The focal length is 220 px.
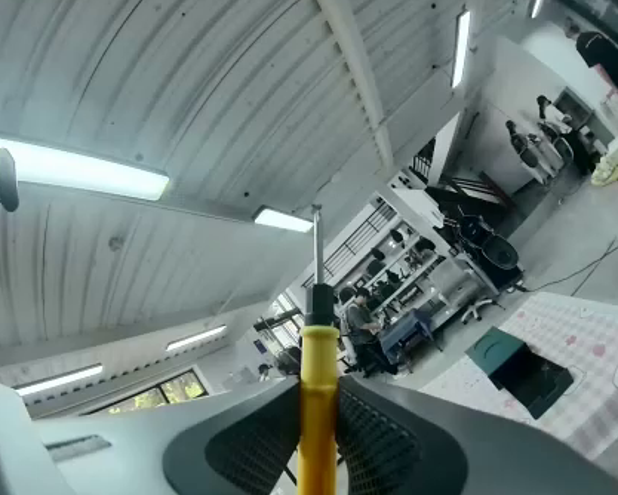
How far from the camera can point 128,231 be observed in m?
1.671

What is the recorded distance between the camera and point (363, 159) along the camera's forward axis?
3.474m

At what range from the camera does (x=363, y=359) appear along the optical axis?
3650mm

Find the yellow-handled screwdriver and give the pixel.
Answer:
(317, 415)

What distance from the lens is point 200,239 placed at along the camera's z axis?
2.390 m

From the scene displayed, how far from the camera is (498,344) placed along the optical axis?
0.549 m

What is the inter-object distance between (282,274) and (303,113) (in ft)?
11.096

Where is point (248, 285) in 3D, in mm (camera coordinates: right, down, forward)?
(-1125, 685, 4047)

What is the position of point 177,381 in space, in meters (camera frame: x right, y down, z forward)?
(-3.155, 3.068, 4.346)

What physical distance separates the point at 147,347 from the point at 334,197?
14.040ft

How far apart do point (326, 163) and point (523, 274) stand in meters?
2.964

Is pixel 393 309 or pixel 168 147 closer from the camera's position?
pixel 168 147

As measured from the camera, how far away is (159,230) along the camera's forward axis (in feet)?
6.275

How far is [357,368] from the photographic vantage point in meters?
3.688

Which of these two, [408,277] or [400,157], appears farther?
[400,157]

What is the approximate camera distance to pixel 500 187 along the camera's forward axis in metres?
4.590

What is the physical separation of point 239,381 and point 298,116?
5.522 metres

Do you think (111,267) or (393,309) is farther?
(393,309)
